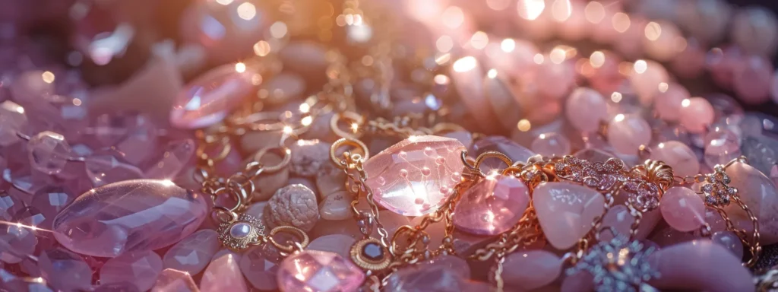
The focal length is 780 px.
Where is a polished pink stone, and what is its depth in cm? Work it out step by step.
Location: (129, 217)
Edges: (55, 230), (207, 206)
Span in pixels = sqrt((207 - 55)^2 + (230 - 206)^2) = 154 px
Actual span ≈ 3.0 cm
Distance = focal length * actual span / span in pixels = 780 * 3.0 / 154 = 15.2 cm
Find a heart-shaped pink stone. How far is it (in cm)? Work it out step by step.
Location: (566, 211)
Edges: (538, 219), (605, 201)
Span in pixels = sqrt((605 - 538)^2 + (219 - 201)^2) = 69 px
Actual span ≈ 1.3 cm
Distance = focal length * actual span / span in pixels = 780 * 1.3 / 69 = 14.7 cm
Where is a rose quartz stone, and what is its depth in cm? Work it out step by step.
Location: (415, 173)
Edges: (373, 191), (463, 150)
Span in pixels = sqrt((463 - 373)^2 + (191 - 150)^2) = 99 px
Actual span ≈ 2.1 cm
Distance = focal length * actual span / span in pixels = 780 * 2.1 / 99 = 16.5 cm
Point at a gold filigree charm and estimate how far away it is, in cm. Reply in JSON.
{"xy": [241, 232], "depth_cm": 15.8}
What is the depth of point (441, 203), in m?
0.16
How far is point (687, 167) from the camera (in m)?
0.17
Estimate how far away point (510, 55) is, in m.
0.20
